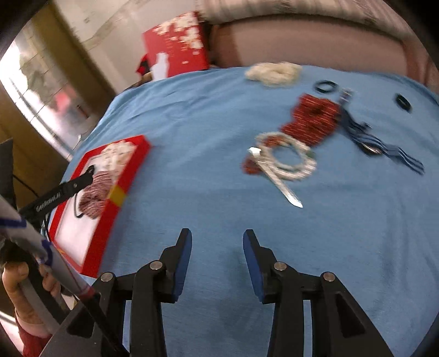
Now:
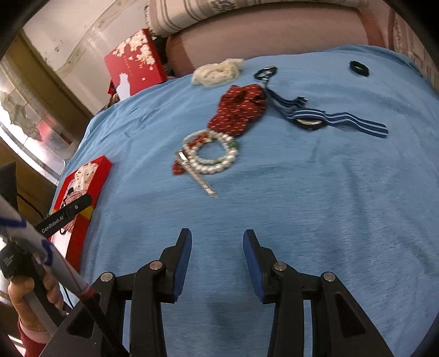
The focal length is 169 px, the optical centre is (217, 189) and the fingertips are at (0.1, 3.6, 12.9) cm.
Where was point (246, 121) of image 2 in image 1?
[323, 134]
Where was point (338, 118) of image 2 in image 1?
[391, 150]
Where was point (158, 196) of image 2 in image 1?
[227, 194]
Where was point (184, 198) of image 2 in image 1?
[260, 201]
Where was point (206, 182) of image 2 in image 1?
[288, 188]
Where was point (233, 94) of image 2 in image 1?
[312, 104]
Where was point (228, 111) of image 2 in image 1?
[306, 119]
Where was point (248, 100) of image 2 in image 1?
[326, 114]
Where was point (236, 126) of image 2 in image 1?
[313, 137]
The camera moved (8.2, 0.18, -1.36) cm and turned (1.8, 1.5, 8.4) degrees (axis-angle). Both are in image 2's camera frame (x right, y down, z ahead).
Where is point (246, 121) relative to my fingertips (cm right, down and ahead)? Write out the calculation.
Same point in image 1: (323, 134)
Lens distortion: too large to triangulate
Depth ≈ 19.6 cm
Right of the camera ≈ 3.7 cm
Down from the camera ≈ -8.5 cm
From the fingertips = (right, down, depth) - fingertips = (3.7, -8.5, 19.6) - (0.1, 3.6, 12.9) = (3.6, -12.1, 6.7) cm
If I closed now, would that point be between the fingertips? no
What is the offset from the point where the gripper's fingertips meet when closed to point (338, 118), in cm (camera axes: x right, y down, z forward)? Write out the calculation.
Same point in image 1: (391, 150)
Lens distortion: too large to triangulate
Depth ≈ 15.3 cm
Right of the camera ≈ 14.8 cm
Down from the camera ≈ -8.6 cm
From the fingertips = (right, down, depth) - fingertips = (14.8, -8.6, 15.3) - (0.1, 3.6, 12.9) = (14.7, -12.2, 2.4) cm
If I closed now, would that point be between the fingertips? no
